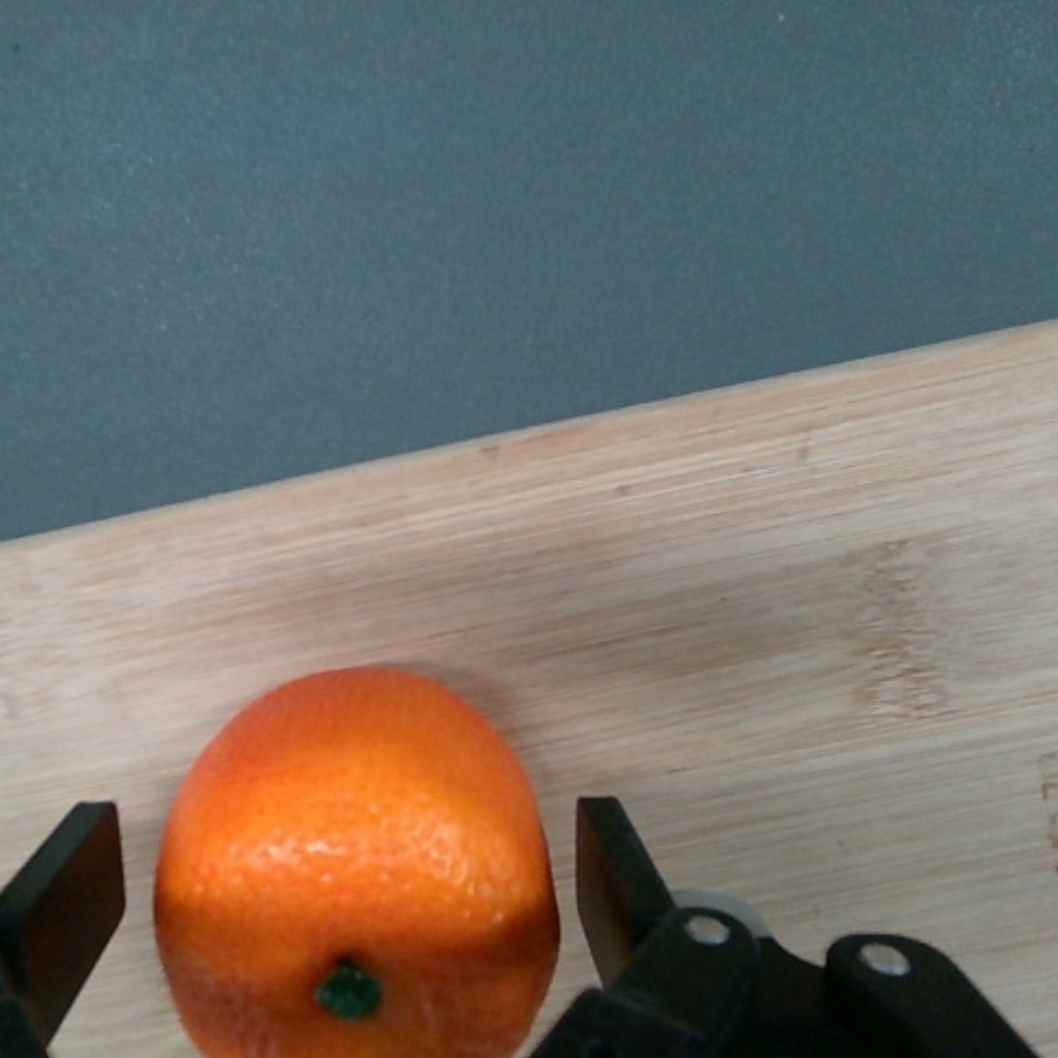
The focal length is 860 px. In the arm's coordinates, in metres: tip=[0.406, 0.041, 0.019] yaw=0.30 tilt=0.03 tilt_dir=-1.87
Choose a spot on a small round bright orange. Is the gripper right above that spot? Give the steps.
Small round bright orange: pixel (353, 862)
Going straight down, the gripper lands at: (352, 861)
Gap right in the picture ~ 0.003 m
Gap up in the picture ~ 0.021 m
Picture right, in the arm's axes = (cos(yaw), sin(yaw)) = (cos(0.30), sin(0.30)) = (0.955, 0.296)
Picture up, in the arm's axes = (-sin(yaw), cos(yaw)) = (-0.296, 0.955)
Move = gap right * picture right + gap up * picture up = 0.003 * (0.955, 0.296) + 0.021 * (-0.296, 0.955) = (-0.003, 0.021) m
New position = tip + move = (0.406, 0.041) + (-0.003, 0.021) = (0.403, 0.062) m
Distance to move = sqrt((-0.003)**2 + 0.021**2) = 0.021 m
Lined up (within 0.02 m)? 0.021 >= 0.02, so no
